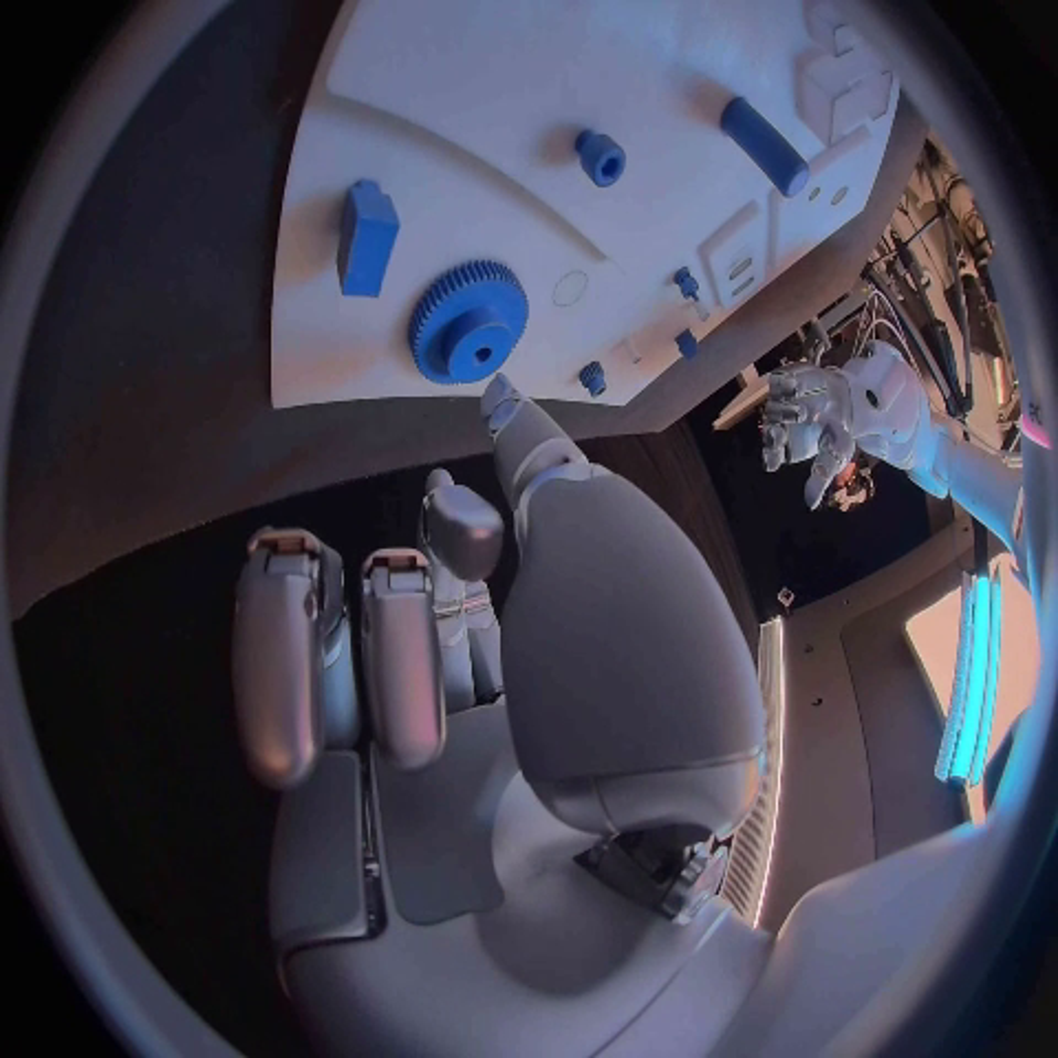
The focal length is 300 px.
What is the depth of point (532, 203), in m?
0.09
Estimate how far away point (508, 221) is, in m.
0.10
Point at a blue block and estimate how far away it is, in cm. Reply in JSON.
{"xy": [369, 234], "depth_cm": 5.7}
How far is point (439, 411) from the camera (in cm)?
20.3
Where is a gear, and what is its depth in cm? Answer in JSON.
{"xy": [466, 325], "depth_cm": 11.7}
